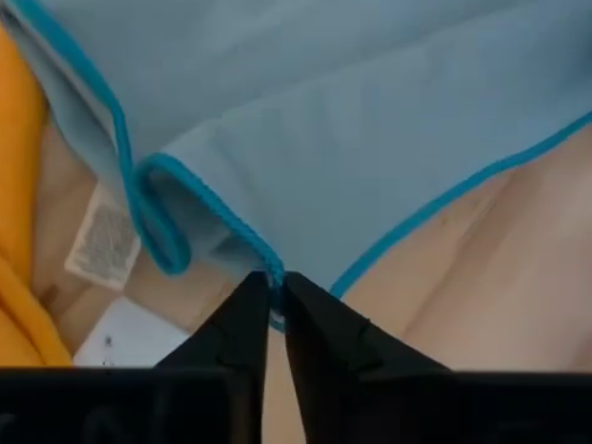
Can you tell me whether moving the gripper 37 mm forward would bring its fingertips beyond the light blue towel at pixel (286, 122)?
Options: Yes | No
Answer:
No
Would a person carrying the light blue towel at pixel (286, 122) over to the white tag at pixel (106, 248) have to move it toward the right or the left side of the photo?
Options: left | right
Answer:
left
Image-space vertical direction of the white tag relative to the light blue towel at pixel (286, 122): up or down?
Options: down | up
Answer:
down
